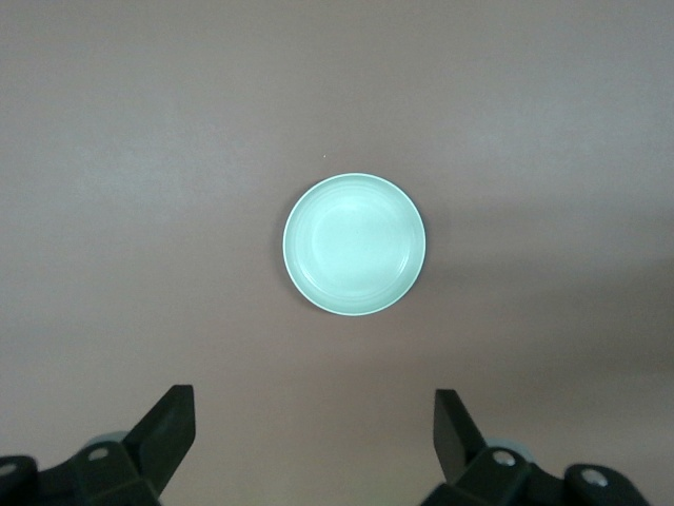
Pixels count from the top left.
Judging by eye, the spot at (240, 172) is 20.6 inches from the camera.
From the viewpoint of this photo, the spot at (628, 234) is 20.9 inches away.
Judging by eye, the spot at (389, 39) is 19.6 inches from the camera.
The camera is separated from the spot at (316, 358) by 22.1 inches.
Along the depth axis, the spot at (357, 384) lies beyond the spot at (186, 420) by 17.0 inches.
Measured in 3D, the distance from the spot at (389, 39) to the spot at (19, 205) is 20.5 inches.
